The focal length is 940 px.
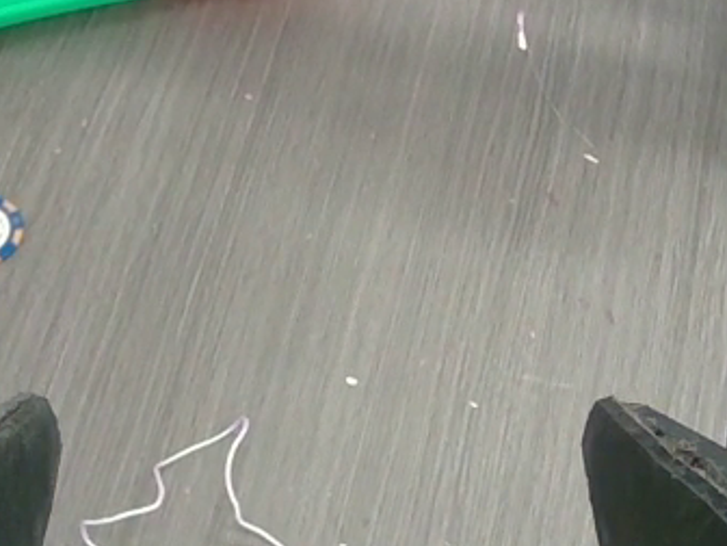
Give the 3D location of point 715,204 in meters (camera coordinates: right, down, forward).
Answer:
(0.195, -0.037, 0.522)

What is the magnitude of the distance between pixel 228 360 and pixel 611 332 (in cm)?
19.9

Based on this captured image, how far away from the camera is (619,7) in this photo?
569mm

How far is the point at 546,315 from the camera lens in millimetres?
490

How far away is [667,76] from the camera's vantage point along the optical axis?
55.2cm

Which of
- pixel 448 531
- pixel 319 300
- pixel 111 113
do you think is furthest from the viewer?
pixel 111 113

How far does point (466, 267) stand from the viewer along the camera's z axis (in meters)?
0.50

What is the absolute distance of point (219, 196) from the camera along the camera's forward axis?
0.50 metres

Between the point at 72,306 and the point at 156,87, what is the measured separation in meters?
0.14

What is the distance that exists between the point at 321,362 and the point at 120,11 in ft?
0.79

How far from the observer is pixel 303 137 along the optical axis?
0.52 meters

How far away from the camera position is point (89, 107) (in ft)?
1.71

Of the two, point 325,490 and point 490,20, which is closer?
point 325,490

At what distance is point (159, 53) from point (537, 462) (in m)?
0.31

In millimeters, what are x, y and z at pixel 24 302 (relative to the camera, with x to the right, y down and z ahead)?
(-173, 15, 475)

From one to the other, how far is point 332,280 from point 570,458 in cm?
15.0

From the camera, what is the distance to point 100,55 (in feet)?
1.75

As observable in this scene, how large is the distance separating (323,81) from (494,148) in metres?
0.10

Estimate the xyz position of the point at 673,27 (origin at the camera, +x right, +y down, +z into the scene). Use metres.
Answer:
(0.186, -0.147, 0.565)

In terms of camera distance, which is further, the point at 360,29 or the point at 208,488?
the point at 360,29

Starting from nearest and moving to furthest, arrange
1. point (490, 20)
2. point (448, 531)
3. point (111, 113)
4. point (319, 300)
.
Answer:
point (448, 531)
point (319, 300)
point (111, 113)
point (490, 20)

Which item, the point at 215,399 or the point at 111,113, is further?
the point at 111,113

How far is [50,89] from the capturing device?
20.57 inches
